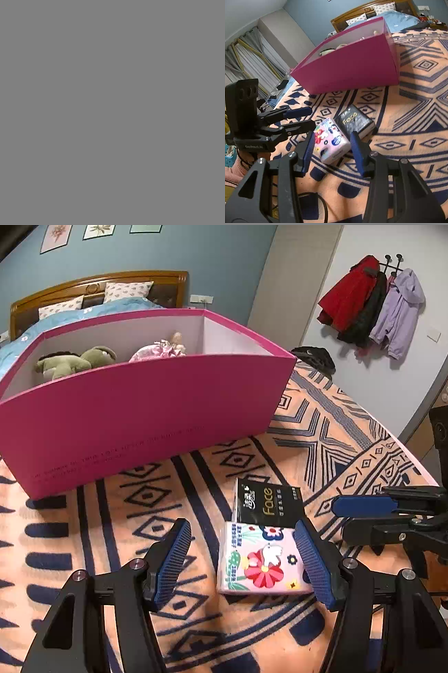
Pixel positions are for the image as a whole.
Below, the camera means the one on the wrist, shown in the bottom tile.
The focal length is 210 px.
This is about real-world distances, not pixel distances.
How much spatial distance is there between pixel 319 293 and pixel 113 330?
1.752m

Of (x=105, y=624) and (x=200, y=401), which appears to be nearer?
(x=105, y=624)

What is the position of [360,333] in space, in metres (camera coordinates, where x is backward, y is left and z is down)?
(-1.006, -0.840, -0.776)

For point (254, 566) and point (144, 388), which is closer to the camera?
point (254, 566)

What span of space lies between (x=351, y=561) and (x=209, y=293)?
7.780 ft

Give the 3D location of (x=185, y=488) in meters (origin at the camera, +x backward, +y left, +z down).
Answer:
(-0.184, 0.034, 0.035)

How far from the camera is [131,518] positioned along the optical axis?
153mm

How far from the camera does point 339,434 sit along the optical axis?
0.988 ft

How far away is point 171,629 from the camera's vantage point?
98 mm

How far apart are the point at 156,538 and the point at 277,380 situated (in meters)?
0.184

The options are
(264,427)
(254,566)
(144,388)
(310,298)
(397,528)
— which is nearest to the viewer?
(397,528)

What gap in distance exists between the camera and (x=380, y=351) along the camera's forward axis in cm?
102.6

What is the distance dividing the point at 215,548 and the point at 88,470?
0.415 feet

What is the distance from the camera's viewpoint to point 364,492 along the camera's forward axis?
0.726 ft

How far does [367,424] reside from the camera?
1.182 ft

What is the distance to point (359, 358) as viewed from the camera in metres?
1.192

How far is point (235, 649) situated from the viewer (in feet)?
0.305

